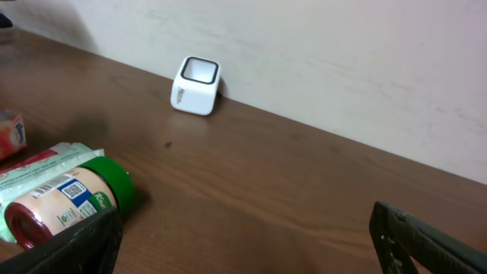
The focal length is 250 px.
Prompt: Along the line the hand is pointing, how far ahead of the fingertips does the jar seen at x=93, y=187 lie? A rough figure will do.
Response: about 4 inches

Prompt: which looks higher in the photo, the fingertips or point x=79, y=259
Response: the fingertips

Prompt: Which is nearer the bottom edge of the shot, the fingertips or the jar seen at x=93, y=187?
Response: the fingertips

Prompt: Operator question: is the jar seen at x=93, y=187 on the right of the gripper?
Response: no

